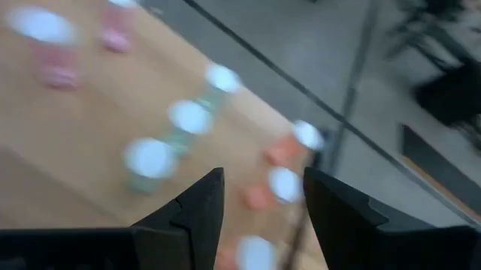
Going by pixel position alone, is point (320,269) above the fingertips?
No.
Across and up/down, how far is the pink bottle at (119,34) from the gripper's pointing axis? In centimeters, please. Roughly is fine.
Aligning the claw with the pink bottle at (119,34) in gripper coordinates takes 13 cm to the left and 7 cm up.
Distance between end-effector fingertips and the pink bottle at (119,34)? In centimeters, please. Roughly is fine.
21 cm.
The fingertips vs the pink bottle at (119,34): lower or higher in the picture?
In the picture, the fingertips appear lower than the pink bottle at (119,34).
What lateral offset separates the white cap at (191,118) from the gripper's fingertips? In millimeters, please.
51 mm to the left to line up with the white cap at (191,118).
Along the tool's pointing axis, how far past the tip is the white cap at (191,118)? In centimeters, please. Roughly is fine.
About 8 cm along the axis.
